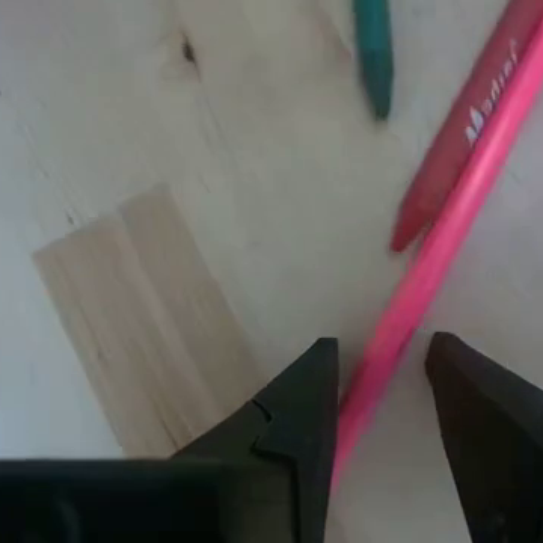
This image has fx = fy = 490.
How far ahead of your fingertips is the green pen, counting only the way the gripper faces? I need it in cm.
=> Approximately 0.9 cm
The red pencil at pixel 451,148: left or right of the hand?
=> Right
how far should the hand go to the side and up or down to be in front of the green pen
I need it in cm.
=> Left 0.3 cm, up 6.2 cm
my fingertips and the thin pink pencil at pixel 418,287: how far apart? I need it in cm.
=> Approximately 2.2 cm
